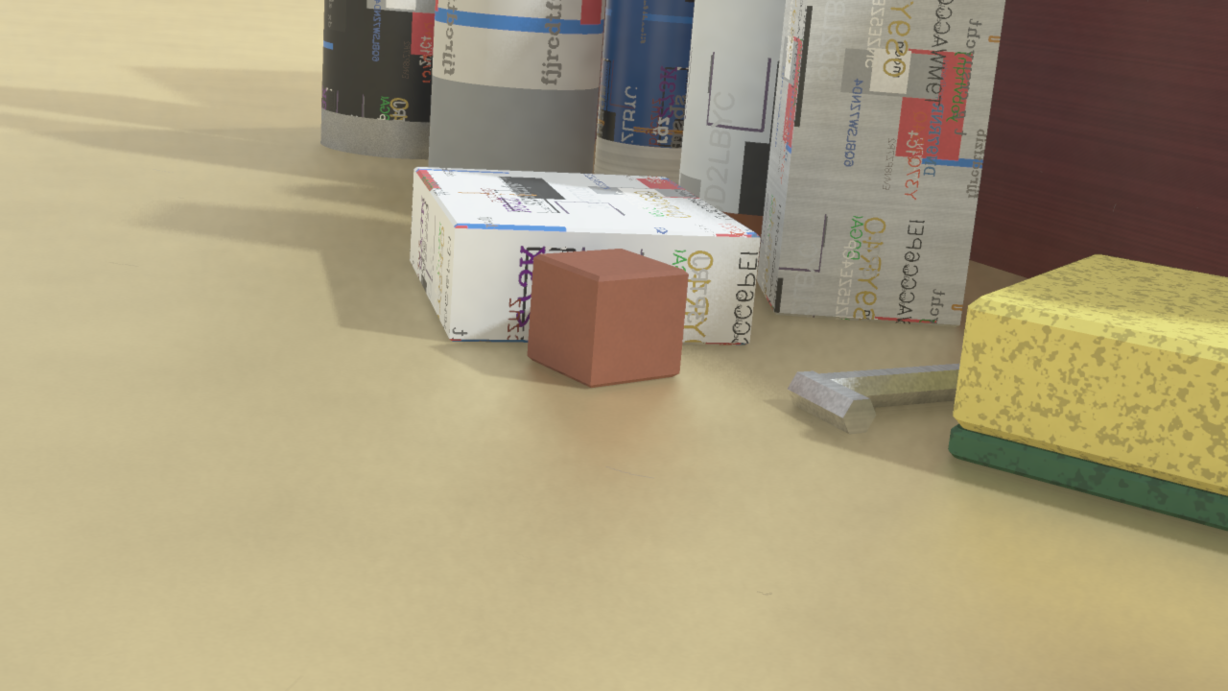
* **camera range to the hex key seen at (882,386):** 32.3 cm
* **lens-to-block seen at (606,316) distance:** 32.0 cm
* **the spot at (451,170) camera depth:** 41.8 cm
